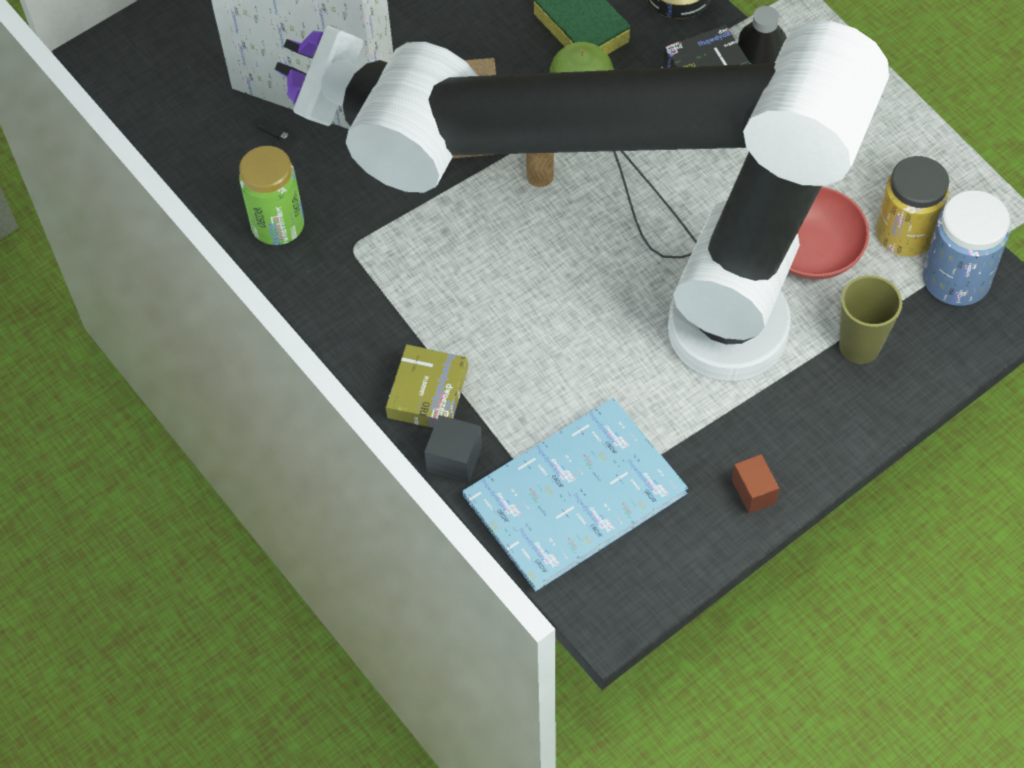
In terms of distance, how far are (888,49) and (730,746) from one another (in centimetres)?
124.8

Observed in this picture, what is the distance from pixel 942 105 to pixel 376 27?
126.6 cm

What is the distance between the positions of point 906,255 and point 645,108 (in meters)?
0.543

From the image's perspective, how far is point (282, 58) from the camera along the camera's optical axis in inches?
91.01

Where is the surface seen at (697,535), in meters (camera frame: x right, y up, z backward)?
(0.202, -0.165, -2.099)

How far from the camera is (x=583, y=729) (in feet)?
8.644

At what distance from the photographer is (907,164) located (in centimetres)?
219.5

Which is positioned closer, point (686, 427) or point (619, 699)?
point (686, 427)

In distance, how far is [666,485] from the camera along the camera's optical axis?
2112mm

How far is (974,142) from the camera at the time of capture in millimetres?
3108

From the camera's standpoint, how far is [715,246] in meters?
2.048

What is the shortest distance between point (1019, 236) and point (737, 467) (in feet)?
3.674

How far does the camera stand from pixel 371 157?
197.9 centimetres

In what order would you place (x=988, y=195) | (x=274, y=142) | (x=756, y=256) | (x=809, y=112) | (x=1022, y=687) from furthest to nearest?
1. (x=1022, y=687)
2. (x=274, y=142)
3. (x=988, y=195)
4. (x=756, y=256)
5. (x=809, y=112)

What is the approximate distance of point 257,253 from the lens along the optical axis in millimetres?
2294

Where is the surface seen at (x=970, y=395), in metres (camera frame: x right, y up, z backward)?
(0.519, -0.013, -2.179)

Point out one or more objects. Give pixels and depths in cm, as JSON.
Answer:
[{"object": "jar", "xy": [271, 195], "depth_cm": 220.9}, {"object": "book", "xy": [574, 493], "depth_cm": 211.0}]

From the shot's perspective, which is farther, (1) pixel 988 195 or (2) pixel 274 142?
(2) pixel 274 142
